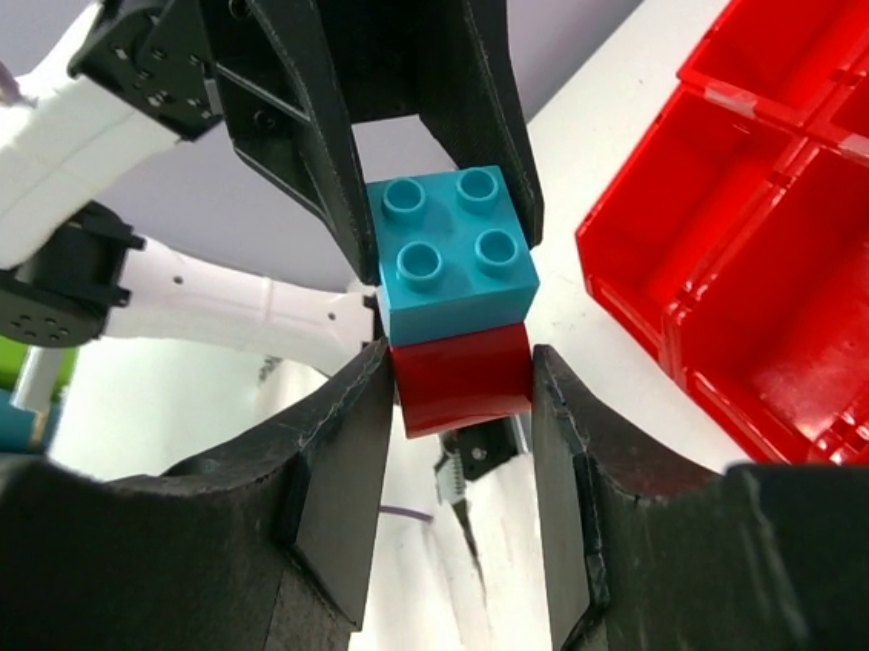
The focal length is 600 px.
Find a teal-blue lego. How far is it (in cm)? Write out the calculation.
Pixel: (458, 266)
Edge pixels: (438, 174), (465, 331)
Size in the image = √((465 - 438)² + (331 - 174)²) = 159 px
Physical size ≈ 3.7 cm
Depth = focal length · physical size / size in the image = 600 · 3.7 / 159 = 14.0 cm
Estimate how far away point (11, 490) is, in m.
0.03
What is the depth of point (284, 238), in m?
0.80
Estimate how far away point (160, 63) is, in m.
0.24
